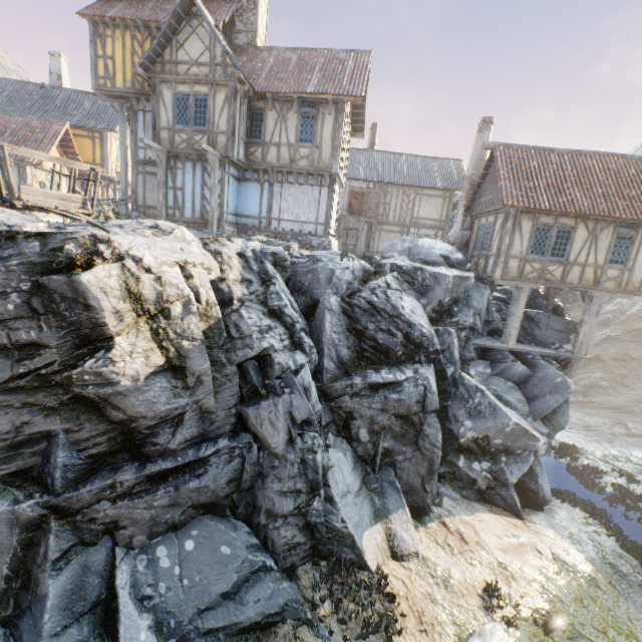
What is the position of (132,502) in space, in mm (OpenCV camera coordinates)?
(-3701, 3563, 6316)

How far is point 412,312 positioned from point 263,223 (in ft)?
31.0

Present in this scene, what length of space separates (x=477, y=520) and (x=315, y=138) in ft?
55.1

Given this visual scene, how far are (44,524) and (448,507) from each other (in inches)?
430

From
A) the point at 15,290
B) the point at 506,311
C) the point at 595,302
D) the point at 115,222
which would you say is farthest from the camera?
the point at 506,311

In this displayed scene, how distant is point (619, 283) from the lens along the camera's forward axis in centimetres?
1388

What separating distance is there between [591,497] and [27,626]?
2134 cm

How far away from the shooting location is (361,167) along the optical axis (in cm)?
2538

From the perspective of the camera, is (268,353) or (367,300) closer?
(268,353)

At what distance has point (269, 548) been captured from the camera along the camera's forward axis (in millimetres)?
7414

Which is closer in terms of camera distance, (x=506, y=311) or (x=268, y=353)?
(x=268, y=353)

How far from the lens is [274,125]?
15.1 m

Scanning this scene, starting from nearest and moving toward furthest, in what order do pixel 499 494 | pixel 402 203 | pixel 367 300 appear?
1. pixel 367 300
2. pixel 499 494
3. pixel 402 203

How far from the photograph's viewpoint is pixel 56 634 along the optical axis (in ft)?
18.0

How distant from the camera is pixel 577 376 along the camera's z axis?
1096 inches

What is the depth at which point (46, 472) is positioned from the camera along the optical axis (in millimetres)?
5695

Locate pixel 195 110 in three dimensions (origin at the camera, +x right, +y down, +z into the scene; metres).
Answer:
(-5.64, -9.41, 14.38)

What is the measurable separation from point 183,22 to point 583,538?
26.1 meters

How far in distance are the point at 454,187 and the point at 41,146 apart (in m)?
27.2

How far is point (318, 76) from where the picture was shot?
15.0 metres

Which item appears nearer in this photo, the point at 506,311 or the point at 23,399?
the point at 23,399

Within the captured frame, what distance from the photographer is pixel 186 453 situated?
6.92m

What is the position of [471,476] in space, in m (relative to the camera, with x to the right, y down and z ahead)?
(5.72, 5.91, 12.17)
